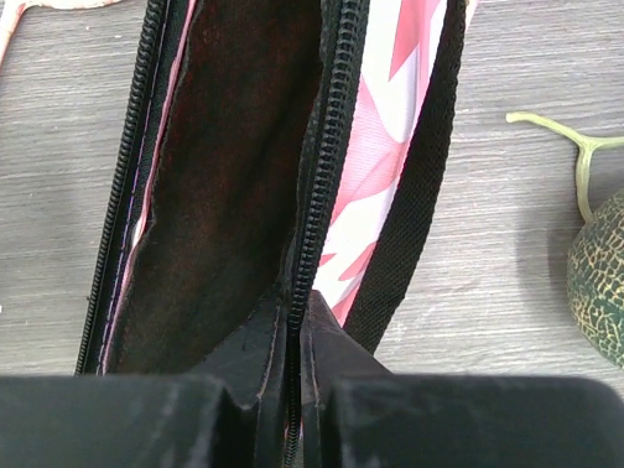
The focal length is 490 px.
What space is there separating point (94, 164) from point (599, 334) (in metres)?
0.331

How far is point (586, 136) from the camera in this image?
0.321m

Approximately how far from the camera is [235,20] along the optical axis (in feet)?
0.376

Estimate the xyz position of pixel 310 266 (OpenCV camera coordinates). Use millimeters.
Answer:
(0, 7, 105)

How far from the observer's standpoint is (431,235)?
33.2 cm

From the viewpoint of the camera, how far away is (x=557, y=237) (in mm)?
334

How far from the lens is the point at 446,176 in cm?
33.0

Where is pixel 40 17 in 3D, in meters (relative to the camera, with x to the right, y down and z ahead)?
(-0.184, -0.146, 0.324)

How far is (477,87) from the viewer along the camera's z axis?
328mm

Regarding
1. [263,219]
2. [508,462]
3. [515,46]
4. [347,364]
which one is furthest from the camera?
[515,46]

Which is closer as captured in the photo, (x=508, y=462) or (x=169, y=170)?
(x=508, y=462)

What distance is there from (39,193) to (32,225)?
2.3 cm

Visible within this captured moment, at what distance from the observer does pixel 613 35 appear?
0.327m

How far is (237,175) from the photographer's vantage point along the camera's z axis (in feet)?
0.427

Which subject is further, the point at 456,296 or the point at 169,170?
the point at 456,296

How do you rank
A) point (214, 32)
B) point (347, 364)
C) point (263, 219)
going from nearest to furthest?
point (347, 364), point (214, 32), point (263, 219)

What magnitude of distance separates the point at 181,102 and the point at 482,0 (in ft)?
0.931

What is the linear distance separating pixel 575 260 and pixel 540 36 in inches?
6.09

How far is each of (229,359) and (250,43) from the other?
7.5cm

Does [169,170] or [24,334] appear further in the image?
[24,334]

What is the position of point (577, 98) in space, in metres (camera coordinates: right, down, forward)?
(0.179, -0.092, 0.329)

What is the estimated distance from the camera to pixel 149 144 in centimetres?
10.8

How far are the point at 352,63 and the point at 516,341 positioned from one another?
29.9 cm
